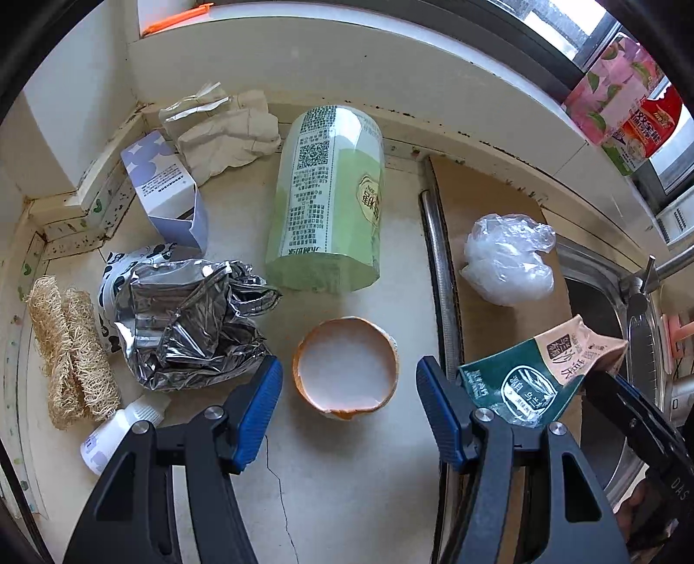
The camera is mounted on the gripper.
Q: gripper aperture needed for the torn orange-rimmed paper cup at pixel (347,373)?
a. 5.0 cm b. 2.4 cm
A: a.
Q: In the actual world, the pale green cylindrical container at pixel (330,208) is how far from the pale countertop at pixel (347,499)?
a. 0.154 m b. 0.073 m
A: a.
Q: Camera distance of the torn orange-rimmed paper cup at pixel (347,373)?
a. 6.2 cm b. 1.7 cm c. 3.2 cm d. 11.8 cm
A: d.
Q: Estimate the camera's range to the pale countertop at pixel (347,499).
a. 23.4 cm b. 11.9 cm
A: b.
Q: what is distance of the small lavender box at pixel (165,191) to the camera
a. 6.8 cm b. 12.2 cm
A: b.
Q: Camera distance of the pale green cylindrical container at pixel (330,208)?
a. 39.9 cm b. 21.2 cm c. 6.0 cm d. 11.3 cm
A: d.
